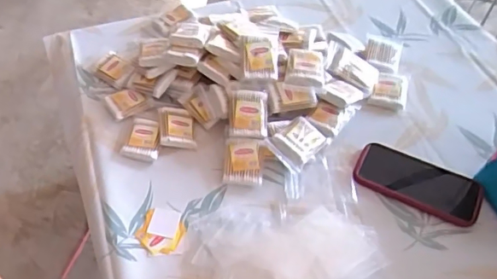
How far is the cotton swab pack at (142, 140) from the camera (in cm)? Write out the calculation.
Edges: (140, 117), (140, 161)
Physical size across the line of sight ≈ 6.7 cm
Size in the image = 161 - 117 = 44 px
Focal length ≈ 480 px
Depth = focal length × physical size / size in the image = 480 × 6.7 / 44 = 73.1 cm
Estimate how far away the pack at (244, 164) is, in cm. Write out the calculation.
Edges: (242, 138), (242, 184)
Physical size across the line of sight ≈ 6.9 cm
Size in the image = 184 - 138 = 46 px
Depth = focal length × physical size / size in the image = 480 × 6.9 / 46 = 72.0 cm
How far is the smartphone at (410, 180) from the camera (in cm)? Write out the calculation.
Edges: (356, 161), (480, 208)
Physical size across the line of sight ≈ 19.4 cm
Size in the image = √((480 - 356)² + (208 - 161)²) = 133 px
Depth = focal length × physical size / size in the image = 480 × 19.4 / 133 = 70.0 cm
